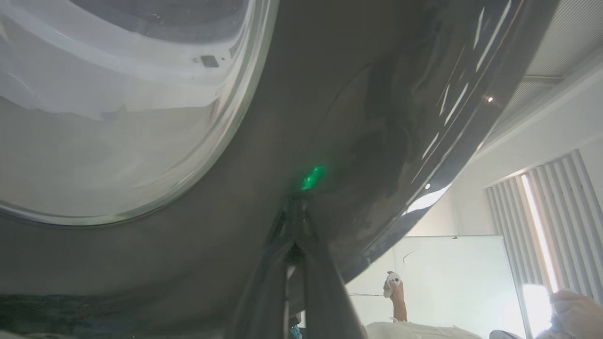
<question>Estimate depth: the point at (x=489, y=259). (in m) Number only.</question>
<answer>1.187</answer>
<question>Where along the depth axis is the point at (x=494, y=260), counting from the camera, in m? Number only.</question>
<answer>1.188</answer>
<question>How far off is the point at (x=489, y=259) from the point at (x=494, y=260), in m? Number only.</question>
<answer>0.033</answer>
